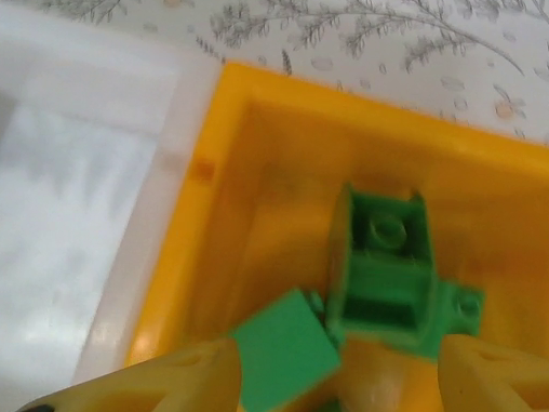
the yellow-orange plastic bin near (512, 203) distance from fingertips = 9.5 cm
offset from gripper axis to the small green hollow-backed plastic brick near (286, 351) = left by 1.8 cm and down by 4.0 cm
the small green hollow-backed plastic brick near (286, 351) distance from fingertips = 5.9 cm
